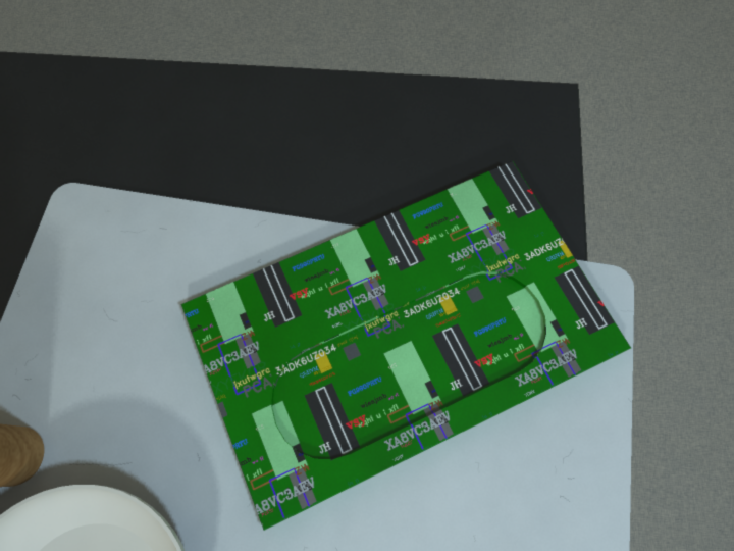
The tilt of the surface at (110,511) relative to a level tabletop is 35 deg.
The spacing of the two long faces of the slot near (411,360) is 5.5cm.
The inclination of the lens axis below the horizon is 71 deg.
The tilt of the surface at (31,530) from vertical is 50 deg.
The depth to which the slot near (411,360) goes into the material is 0.4cm.
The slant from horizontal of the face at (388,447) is 0 deg.
